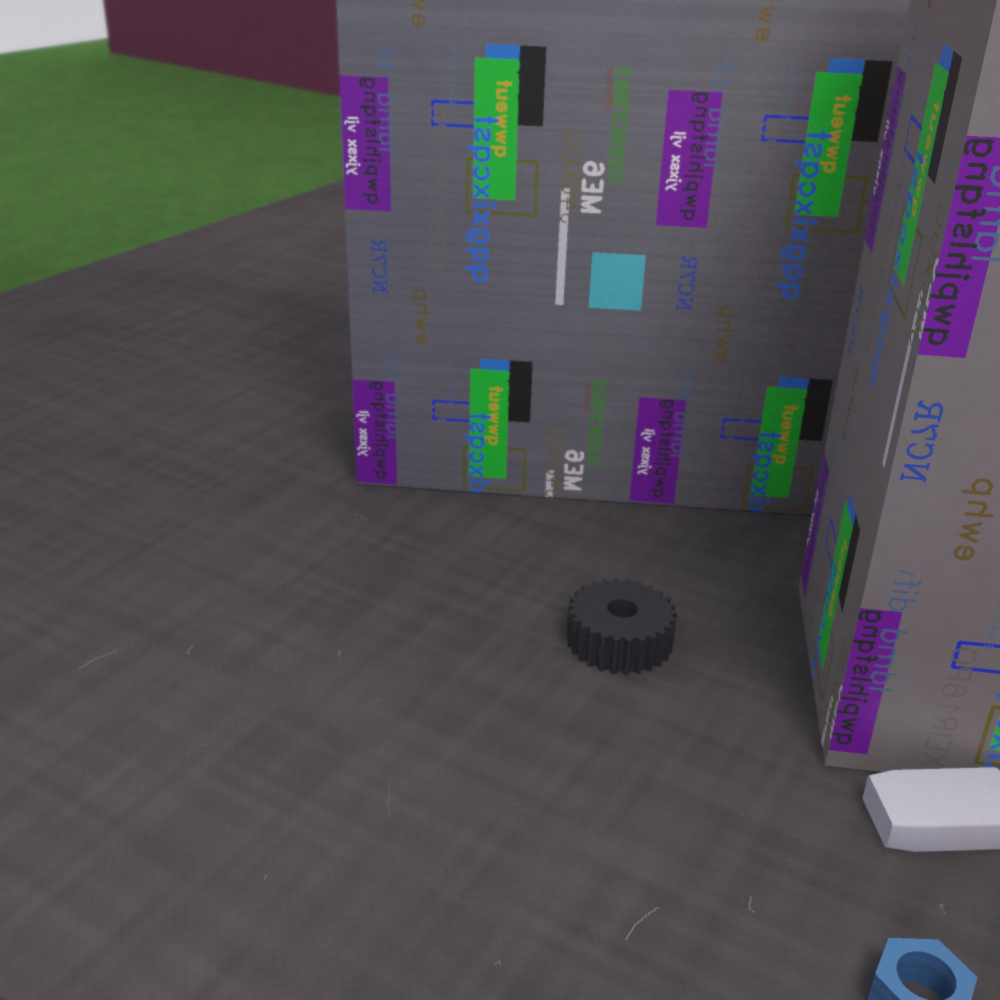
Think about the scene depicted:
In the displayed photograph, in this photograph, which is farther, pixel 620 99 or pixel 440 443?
pixel 440 443

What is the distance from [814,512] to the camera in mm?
312

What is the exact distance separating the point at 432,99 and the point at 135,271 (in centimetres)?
28.8

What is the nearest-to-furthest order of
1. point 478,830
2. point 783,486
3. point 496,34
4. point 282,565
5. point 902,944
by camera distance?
point 902,944 < point 478,830 < point 496,34 < point 282,565 < point 783,486

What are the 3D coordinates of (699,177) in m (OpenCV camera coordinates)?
(0.055, -0.089, 0.315)

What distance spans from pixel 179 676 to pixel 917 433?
184 millimetres

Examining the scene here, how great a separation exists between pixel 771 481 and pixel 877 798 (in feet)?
0.435

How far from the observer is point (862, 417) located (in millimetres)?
258

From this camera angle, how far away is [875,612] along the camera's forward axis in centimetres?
24.2

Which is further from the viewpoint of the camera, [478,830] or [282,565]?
[282,565]

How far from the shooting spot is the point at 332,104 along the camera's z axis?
12.989 ft

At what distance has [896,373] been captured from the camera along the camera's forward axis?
229mm

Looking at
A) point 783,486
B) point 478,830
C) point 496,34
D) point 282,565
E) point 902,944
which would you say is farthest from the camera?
point 783,486

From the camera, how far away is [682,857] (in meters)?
0.240

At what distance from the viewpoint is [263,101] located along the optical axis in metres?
3.973

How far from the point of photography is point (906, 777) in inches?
9.86

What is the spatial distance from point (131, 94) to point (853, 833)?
4289 mm

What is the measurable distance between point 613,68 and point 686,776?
18.3 centimetres

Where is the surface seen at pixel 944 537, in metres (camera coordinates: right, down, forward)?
(0.090, 0.008, 0.231)

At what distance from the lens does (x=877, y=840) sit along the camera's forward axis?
0.805ft

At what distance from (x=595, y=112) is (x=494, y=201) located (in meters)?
0.037

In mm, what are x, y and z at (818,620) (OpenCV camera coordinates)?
(81, 31, 290)
